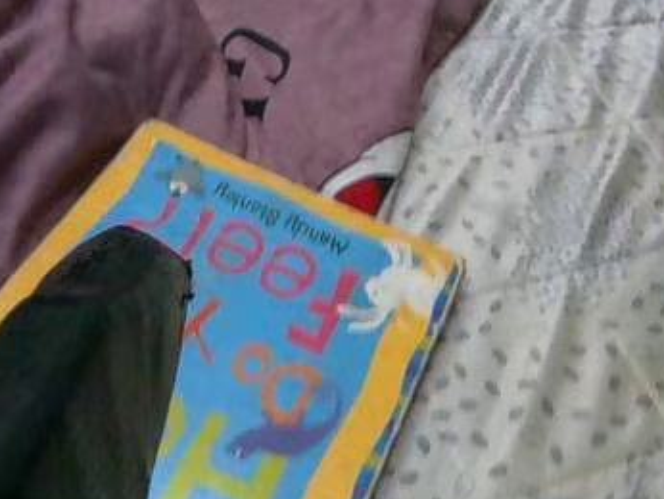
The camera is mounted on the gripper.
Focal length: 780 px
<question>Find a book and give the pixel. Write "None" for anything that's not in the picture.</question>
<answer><258, 398></answer>
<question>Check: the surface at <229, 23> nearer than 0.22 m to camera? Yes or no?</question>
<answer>No</answer>
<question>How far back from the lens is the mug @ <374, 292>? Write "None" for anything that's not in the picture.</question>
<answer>None</answer>
